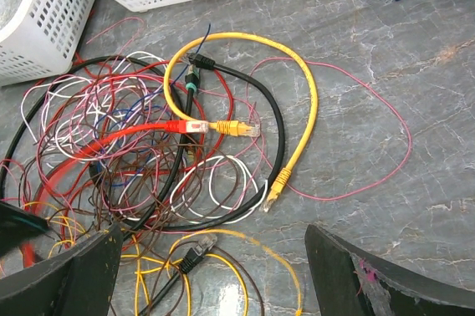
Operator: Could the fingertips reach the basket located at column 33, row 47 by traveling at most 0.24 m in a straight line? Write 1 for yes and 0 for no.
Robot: 0
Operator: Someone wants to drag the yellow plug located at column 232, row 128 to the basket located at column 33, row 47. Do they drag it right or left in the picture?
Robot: Left.
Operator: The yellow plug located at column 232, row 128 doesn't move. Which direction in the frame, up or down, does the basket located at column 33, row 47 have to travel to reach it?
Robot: Down.
